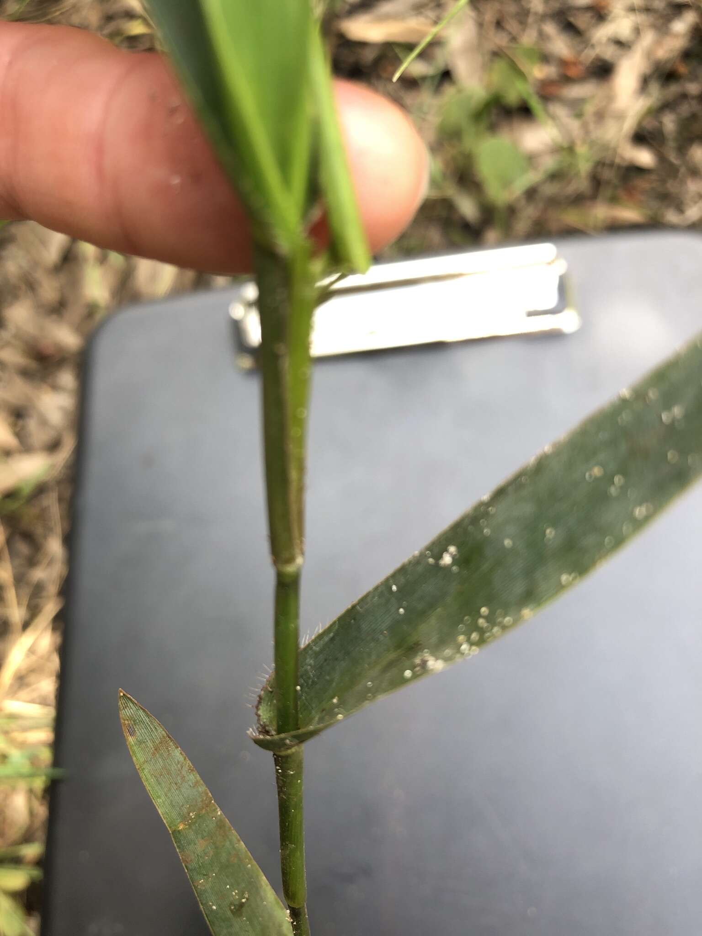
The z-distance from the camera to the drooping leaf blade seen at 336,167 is 12 cm.
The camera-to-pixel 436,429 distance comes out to 31 cm.
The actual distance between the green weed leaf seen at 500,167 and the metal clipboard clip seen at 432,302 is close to 11 cm.
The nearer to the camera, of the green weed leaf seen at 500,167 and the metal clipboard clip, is the metal clipboard clip.
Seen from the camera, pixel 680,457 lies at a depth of 13 cm.
